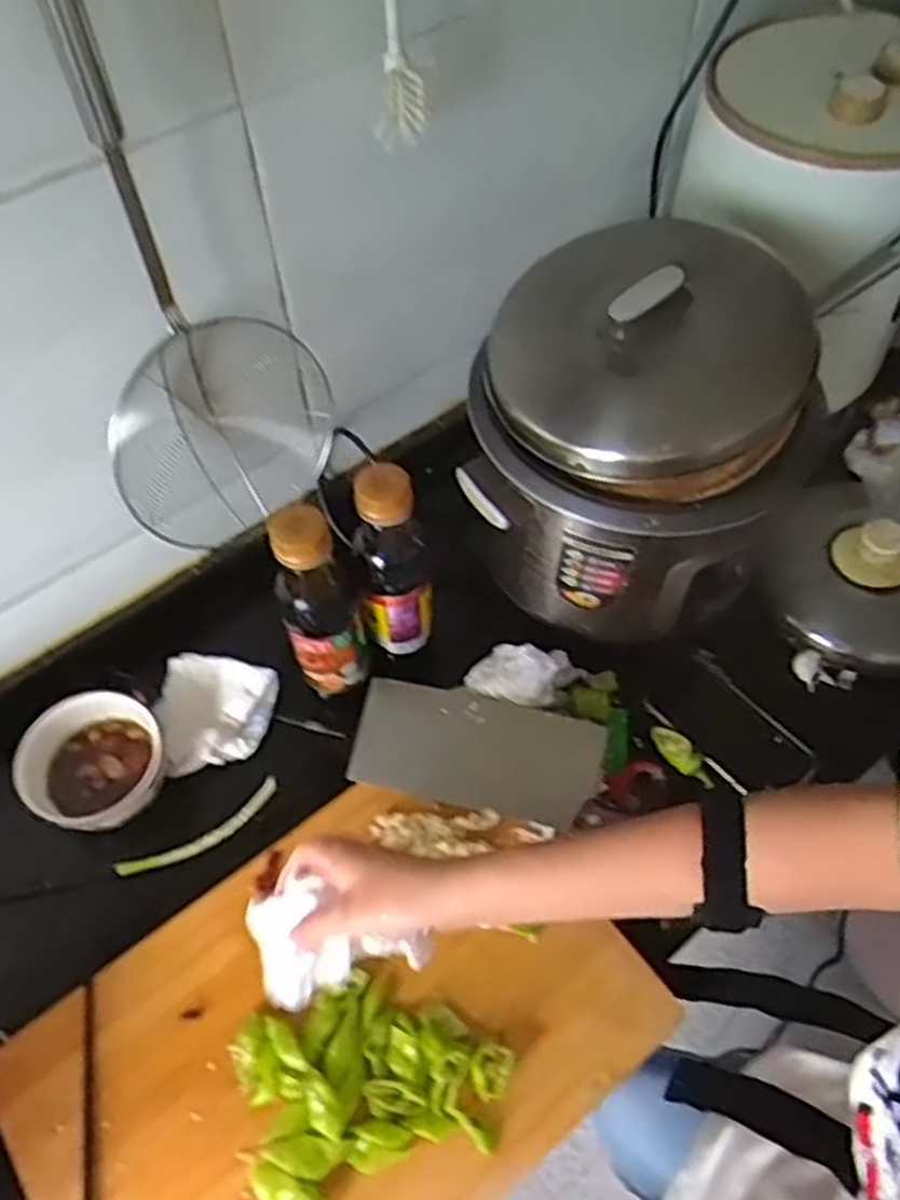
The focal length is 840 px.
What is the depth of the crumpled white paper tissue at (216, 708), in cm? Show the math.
Opposite edges: (153, 707), (275, 707)
Physical span ~ 11.2 cm
Span in the image = 275 - 153 = 122 px
Distance from the camera = focal length * physical span / span in the image = 840 * 11.2 / 122 = 77.1 cm
